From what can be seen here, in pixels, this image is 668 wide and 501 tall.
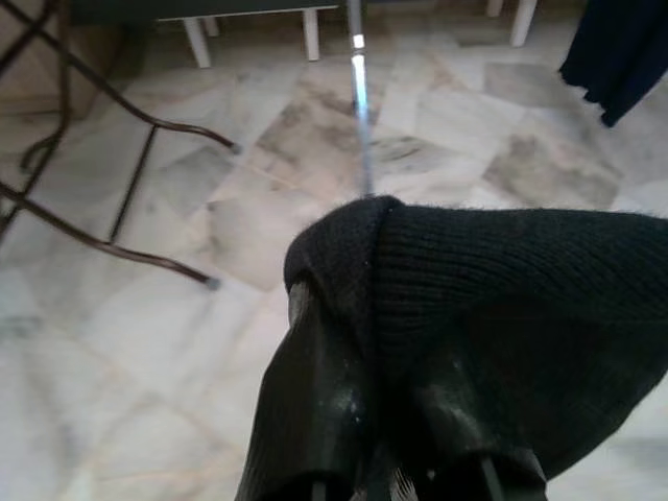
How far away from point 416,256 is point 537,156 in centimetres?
117.6

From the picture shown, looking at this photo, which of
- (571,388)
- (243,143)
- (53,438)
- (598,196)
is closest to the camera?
(571,388)

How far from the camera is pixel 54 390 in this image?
807 mm

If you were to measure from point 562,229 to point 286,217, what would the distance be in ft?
3.19

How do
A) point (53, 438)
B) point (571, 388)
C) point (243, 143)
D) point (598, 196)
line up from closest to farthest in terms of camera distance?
point (571, 388) → point (53, 438) → point (598, 196) → point (243, 143)

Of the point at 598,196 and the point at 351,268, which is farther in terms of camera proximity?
the point at 598,196

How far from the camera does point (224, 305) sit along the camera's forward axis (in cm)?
89.0

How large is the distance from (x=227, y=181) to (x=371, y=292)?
1.11 m

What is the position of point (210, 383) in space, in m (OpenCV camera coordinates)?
(-0.240, 0.256, 0.801)

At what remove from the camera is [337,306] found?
0.06 m

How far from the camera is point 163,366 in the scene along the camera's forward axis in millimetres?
823

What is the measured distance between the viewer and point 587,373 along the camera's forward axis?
9.4cm

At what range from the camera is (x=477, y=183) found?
104.8 cm

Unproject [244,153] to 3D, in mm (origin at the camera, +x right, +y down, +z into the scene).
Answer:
(-255, -267, 1176)

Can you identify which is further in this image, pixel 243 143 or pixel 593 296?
pixel 243 143

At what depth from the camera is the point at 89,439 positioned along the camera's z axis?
30.03 inches

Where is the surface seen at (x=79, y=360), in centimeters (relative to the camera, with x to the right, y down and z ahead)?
(-51.1, 22.2, 83.4)

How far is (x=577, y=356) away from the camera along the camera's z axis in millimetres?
88

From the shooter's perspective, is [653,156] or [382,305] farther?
[653,156]

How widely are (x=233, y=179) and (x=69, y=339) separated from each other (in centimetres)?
53.0

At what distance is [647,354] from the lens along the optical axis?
3.30 inches
